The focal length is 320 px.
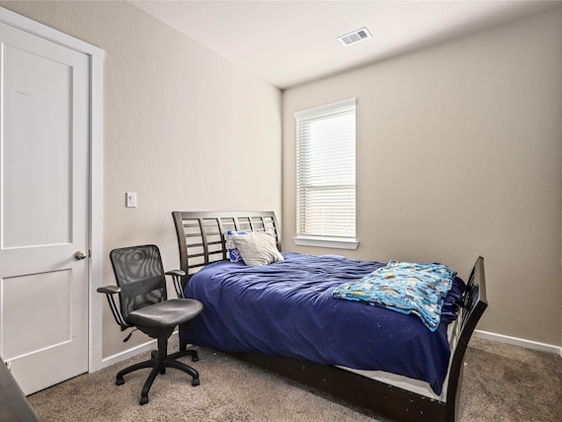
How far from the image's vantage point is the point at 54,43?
2.19 meters

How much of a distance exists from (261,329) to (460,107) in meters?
2.78

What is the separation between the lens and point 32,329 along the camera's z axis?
2.09m

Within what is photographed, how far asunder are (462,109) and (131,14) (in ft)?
10.1

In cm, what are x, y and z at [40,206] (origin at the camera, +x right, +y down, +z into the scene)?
(-160, -3, 212)

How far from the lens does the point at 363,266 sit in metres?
2.91

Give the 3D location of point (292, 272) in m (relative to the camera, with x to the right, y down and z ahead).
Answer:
(0.10, 0.51, 2.71)

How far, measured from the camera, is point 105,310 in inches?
97.3

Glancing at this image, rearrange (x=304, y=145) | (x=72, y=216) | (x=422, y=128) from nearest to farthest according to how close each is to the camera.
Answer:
1. (x=72, y=216)
2. (x=422, y=128)
3. (x=304, y=145)

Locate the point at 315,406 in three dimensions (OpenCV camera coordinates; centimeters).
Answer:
(21, 117, 194)

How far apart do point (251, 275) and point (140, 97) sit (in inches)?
69.3

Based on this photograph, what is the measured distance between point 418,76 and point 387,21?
0.77 meters

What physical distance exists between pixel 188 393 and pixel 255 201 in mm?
2328

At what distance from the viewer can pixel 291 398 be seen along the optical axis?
202 cm

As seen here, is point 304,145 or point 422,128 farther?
point 304,145

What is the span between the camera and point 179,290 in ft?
8.86

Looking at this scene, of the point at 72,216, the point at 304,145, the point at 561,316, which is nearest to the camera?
the point at 72,216

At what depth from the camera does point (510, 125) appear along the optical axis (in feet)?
9.57

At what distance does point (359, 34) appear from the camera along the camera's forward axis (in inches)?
121

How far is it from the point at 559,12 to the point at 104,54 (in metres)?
3.71

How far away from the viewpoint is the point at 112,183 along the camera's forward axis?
2.52m

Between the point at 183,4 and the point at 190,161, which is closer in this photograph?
the point at 183,4

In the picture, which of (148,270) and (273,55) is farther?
(273,55)
